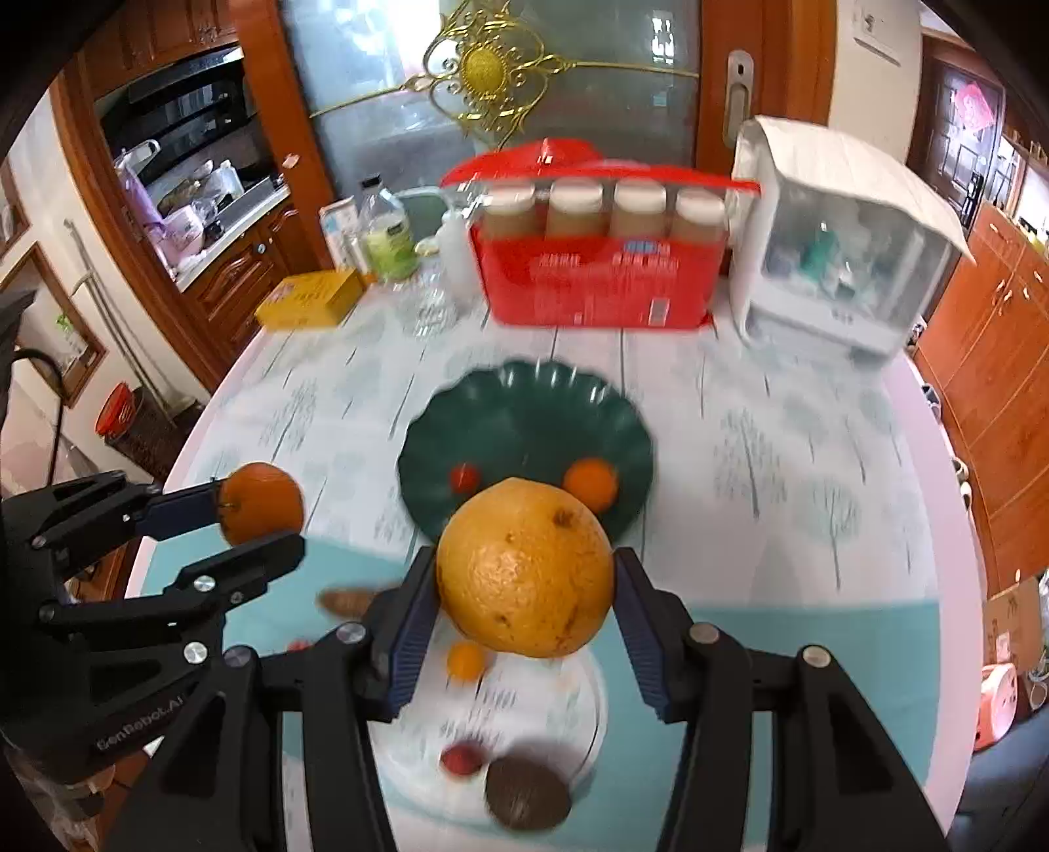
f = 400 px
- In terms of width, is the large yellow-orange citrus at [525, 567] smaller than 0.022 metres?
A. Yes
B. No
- B
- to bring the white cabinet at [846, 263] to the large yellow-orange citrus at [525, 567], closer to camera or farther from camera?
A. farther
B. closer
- B
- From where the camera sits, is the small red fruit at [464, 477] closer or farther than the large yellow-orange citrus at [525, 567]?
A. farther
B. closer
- A
